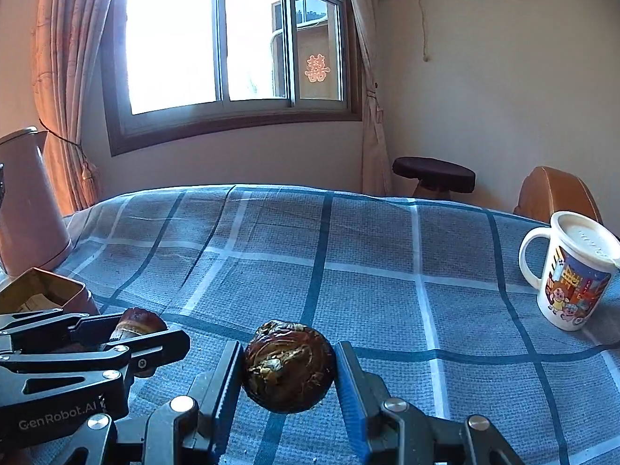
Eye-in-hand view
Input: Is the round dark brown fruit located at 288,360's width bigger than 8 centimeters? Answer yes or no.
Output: No.
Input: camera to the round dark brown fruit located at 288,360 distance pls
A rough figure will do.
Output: 10 centimeters.
